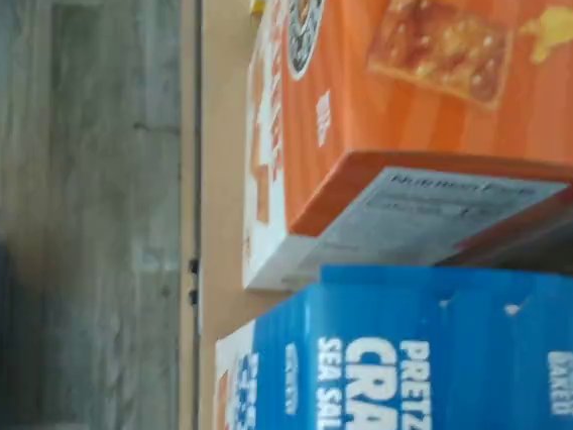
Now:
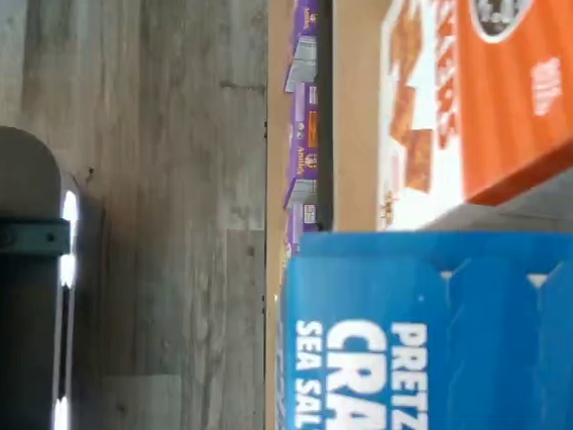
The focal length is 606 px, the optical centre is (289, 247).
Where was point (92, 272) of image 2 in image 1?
out of view
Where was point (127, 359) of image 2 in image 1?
[31, 410]
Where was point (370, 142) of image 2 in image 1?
[238, 179]
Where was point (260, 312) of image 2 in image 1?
[174, 353]
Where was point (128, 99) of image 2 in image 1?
[37, 139]
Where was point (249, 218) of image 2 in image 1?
[164, 258]
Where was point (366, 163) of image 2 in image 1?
[234, 198]
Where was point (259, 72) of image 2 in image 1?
[174, 113]
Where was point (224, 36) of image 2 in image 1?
[138, 78]
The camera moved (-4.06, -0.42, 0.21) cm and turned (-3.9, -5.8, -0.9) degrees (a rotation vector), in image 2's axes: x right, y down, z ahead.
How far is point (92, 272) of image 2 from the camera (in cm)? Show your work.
In image 1: out of view, so can't triangulate
Estimated depth ≈ 103.1 cm
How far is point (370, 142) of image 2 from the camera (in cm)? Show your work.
In image 1: (238, 179)
Lens distortion: small
Without the rotation = (238, 179) rotated by (3.9, 5.8, 0.9) degrees = (301, 137)
Parallax in x = 301 - 370 = -69 px
Pixels from centre = 301 - 289 = 12 px
Depth = (focal length * move right - pixels from centre * move ahead) / parallax = (606 * (-4.06) - 12 * 0.21) / (-69) = (-2460.36 - 2.52) / (-69) = -2462.88 / (-69) = 35.7 cm
